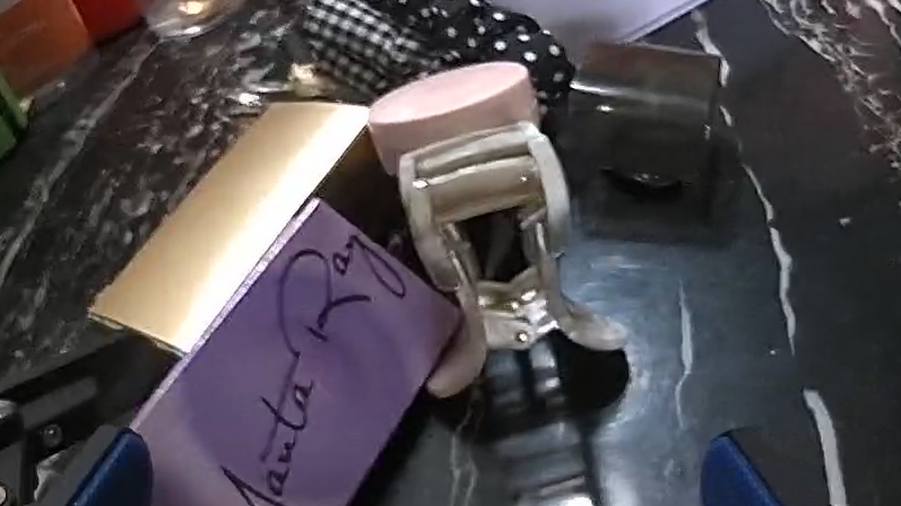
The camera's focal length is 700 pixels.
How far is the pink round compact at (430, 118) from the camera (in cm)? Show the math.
Physical size ≈ 4.7 cm
Opposite edges: (373, 139), (532, 82)
Size in the image = √((532 − 373)² + (139 − 82)²) = 169 px
Distance from the camera = focal length × physical size / size in the image = 700 × 4.7 / 169 = 19.5 cm
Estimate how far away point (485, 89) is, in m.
0.187
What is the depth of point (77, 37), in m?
0.411
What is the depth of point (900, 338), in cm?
15.1
